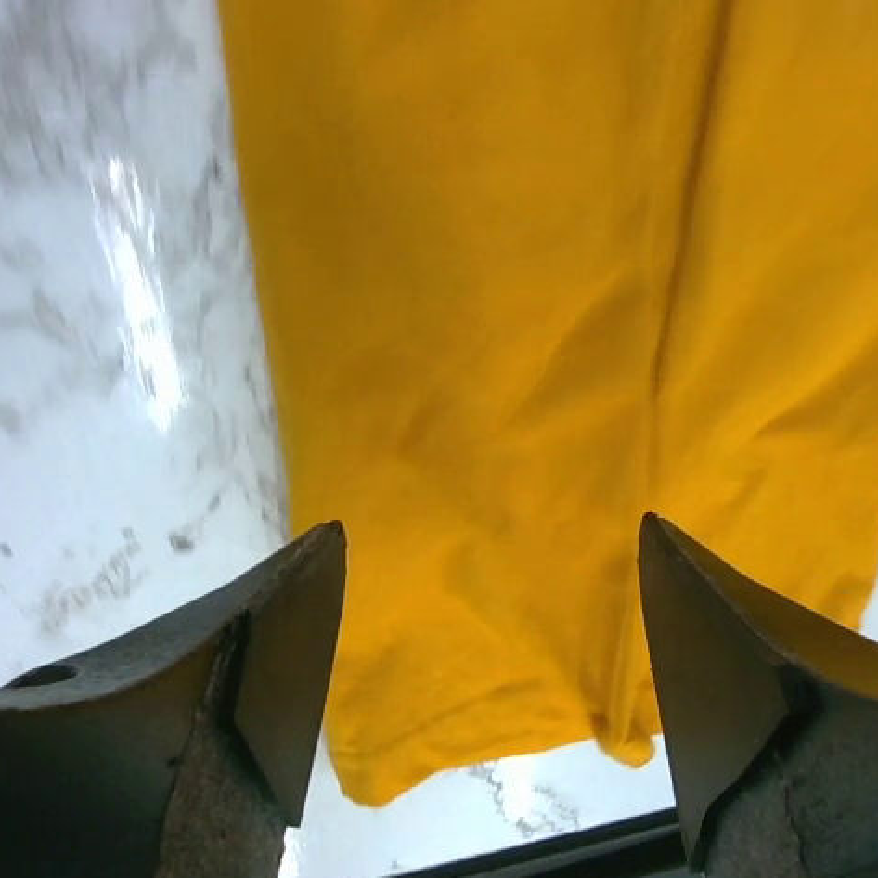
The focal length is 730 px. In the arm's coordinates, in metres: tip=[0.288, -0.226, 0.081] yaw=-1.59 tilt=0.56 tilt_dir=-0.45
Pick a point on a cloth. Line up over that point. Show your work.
Cloth: at (604, 260)
Going straight down, the gripper lands at: (433, 434)
Offset right in the image: about 0.048 m
Offset up in the image: about 0.047 m
Image right, in the arm's axes = (cos(yaw), sin(yaw)) = (cos(-1.59), sin(-1.59)) = (-0.019, -1.000)
Image up, in the arm's axes = (-sin(yaw), cos(yaw)) = (1.000, -0.019)
Move = offset right * image right + offset up * image up = 0.048 * (-0.019, -1.000) + 0.047 * (1.000, -0.019) = (0.046, -0.049) m
Target = tip + move = (0.288, -0.226) + (0.046, -0.049) = (0.334, -0.275) m
Length of the move = sqrt(0.046^2 + (-0.049)^2) = 0.067 m
Already lined up (within 0.02 m)? 0.067 >= 0.02, so no
